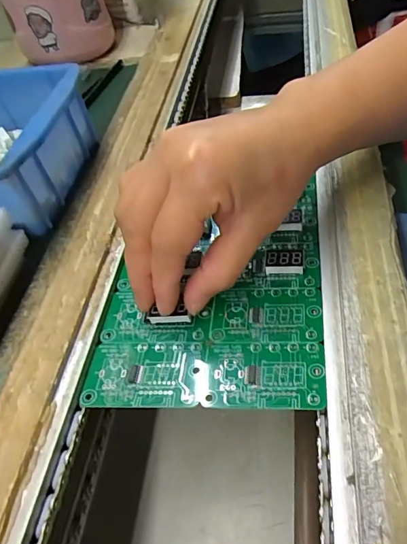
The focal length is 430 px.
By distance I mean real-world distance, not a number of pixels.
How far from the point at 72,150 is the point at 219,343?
193 millimetres

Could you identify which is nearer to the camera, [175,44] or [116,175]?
[116,175]

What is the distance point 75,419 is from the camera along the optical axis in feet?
0.74

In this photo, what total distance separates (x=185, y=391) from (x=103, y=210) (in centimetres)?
14.9

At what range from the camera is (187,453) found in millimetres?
302

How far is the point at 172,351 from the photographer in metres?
0.24

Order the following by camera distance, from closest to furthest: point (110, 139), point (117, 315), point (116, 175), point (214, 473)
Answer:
point (117, 315)
point (214, 473)
point (116, 175)
point (110, 139)

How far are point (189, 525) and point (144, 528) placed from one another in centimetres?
3.0

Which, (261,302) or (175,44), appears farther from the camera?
(175,44)

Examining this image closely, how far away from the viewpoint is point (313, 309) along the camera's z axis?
23.9 centimetres

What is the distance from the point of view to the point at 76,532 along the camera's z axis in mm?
223

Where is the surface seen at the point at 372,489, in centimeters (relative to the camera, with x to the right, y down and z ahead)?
(6.8, 8.7, 16.5)

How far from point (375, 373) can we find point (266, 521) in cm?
13.5

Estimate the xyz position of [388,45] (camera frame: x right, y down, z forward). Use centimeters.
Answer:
(11.3, -13.7, 24.7)

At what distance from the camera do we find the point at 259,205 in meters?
0.21

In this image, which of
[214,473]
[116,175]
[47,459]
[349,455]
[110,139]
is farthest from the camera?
[110,139]

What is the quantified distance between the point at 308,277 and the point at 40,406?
0.16m

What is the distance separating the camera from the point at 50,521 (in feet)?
0.66

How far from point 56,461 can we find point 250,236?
142 millimetres

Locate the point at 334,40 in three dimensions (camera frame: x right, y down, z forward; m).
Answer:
(0.136, -0.239, 0.429)

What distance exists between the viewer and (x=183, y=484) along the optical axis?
29.3 cm

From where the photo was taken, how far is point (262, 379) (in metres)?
0.22

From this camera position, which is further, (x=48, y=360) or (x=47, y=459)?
(x=48, y=360)
